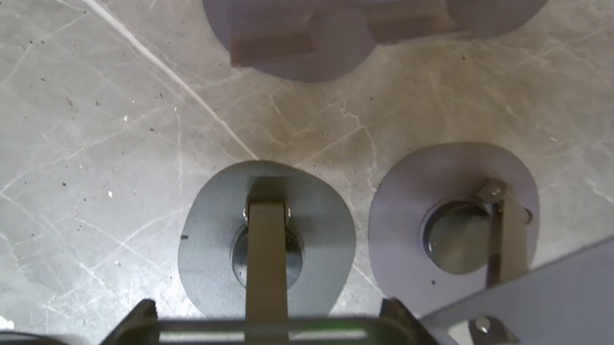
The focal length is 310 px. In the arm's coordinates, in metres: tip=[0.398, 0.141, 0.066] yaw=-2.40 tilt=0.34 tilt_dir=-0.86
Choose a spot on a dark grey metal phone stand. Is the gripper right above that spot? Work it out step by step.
Dark grey metal phone stand: pixel (218, 245)
Going straight down, the gripper lands at: (264, 236)
Error right in the picture ≈ -0.022 m
Error up in the picture ≈ -0.004 m
Picture right, in the arm's axes = (cos(yaw), sin(yaw)) = (cos(-2.40), sin(-2.40)) = (-0.737, -0.675)
Picture up, in the arm's axes = (-sin(yaw), cos(yaw)) = (0.675, -0.737)
Move = error right × picture right + error up × picture up = -0.022 × (-0.737, -0.675) + (-0.004) × (0.675, -0.737) = (0.014, 0.018) m
Goal = tip + move = (0.398, 0.141) + (0.014, 0.018) = (0.412, 0.159) m
Length of the move = √(0.014² + 0.018²) = 0.023 m
Lined up (within 0.02 m)? 0.023 ≥ 0.02, so no
